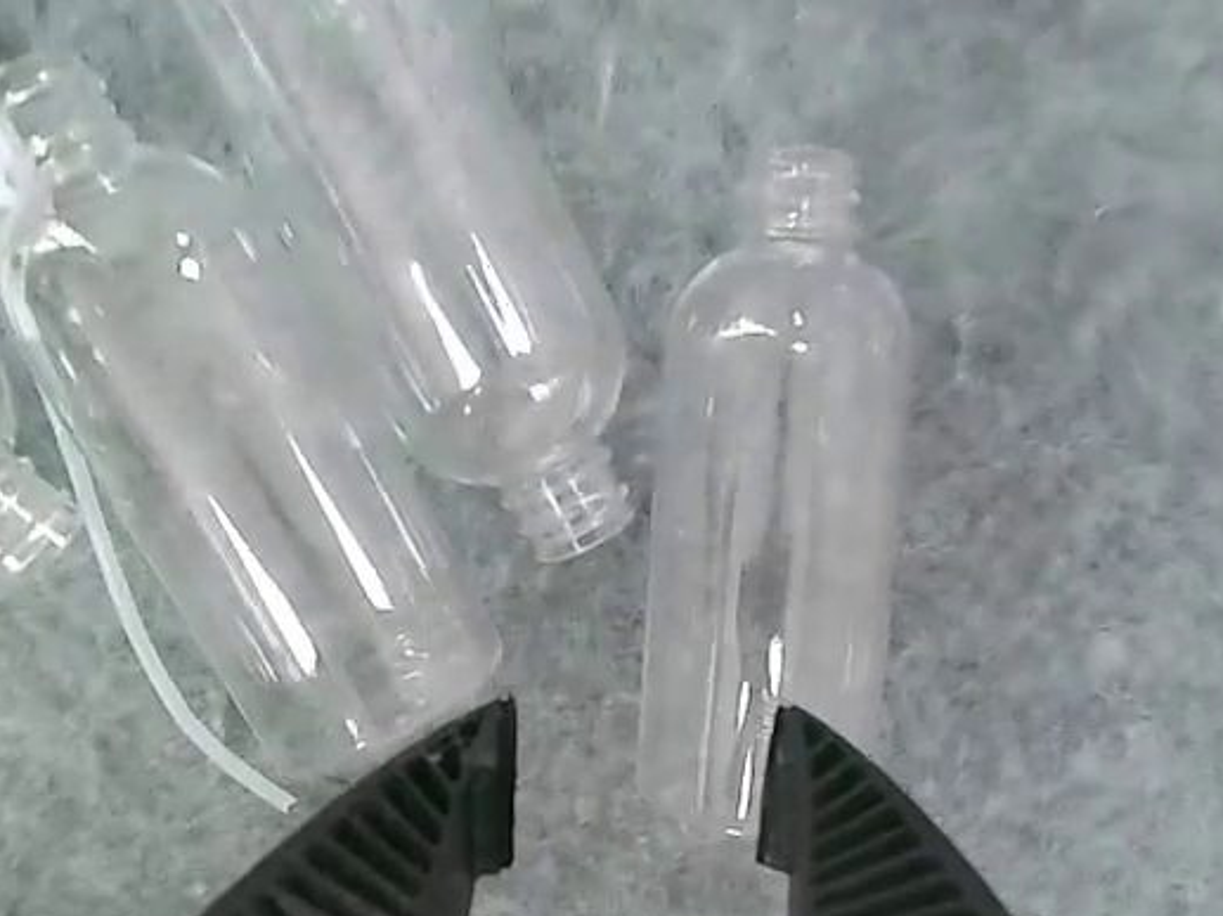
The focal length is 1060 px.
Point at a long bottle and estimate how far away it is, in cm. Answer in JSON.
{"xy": [363, 88], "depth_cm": 19.5}
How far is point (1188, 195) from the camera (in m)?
0.223
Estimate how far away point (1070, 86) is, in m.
0.217
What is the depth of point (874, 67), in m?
0.210
